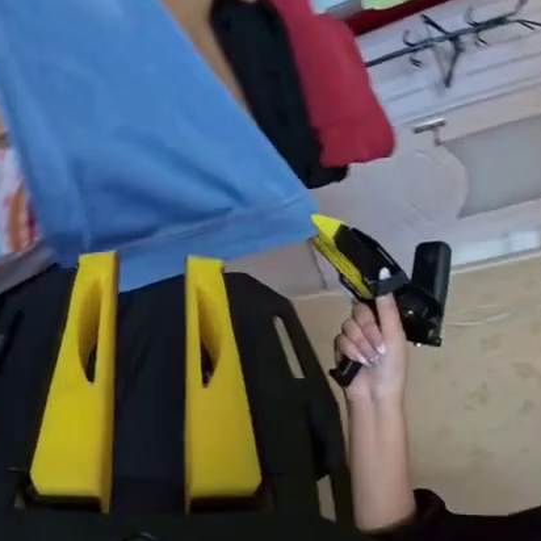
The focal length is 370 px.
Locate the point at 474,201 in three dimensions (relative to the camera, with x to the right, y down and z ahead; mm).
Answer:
(1202, -378, 2027)

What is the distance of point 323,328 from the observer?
1.507m

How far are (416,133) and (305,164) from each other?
1.694m

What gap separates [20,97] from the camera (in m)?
0.194

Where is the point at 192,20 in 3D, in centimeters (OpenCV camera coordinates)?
(-9.4, -37.5, 47.4)

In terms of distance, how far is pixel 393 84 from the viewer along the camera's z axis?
76.45 inches

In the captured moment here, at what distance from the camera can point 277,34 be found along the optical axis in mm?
522

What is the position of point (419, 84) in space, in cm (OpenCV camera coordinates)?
(88.7, -99.8, 189.8)

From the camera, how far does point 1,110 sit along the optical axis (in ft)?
0.592

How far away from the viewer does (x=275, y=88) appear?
55.2 centimetres

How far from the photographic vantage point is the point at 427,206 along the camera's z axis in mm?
2115

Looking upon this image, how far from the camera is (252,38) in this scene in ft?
1.736

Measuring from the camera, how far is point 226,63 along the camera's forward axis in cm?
53.8
